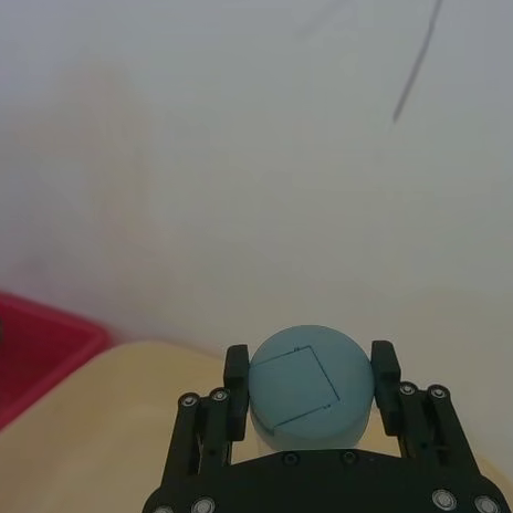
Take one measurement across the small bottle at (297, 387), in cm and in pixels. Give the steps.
Real size ≈ 4.6 cm
Opposite edges: (249, 389), (374, 385)
Size in pixels = sqrt((374 - 249)^2 + (389 - 385)^2) = 125 px
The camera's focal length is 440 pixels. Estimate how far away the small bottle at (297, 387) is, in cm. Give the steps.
Distance = focal length * real size / size in pixels = 440 * 4.6 / 125 = 16.2 cm
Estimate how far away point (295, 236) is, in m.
0.33
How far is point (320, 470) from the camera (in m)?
0.10
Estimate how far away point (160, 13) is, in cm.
28.7
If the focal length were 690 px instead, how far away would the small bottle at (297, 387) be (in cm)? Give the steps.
Distance = focal length * real size / size in pixels = 690 * 4.6 / 125 = 25.4 cm
